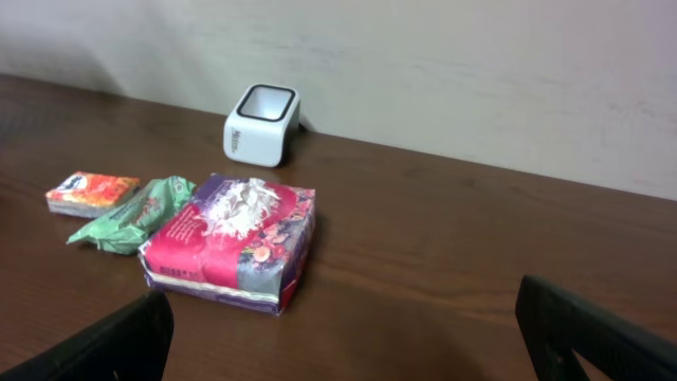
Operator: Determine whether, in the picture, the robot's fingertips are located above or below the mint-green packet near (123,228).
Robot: below
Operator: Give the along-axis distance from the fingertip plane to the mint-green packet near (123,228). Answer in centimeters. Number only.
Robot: 19.0
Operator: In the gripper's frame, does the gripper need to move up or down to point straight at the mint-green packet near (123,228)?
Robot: down
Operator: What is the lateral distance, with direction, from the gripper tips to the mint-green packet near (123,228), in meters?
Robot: left: 0.192
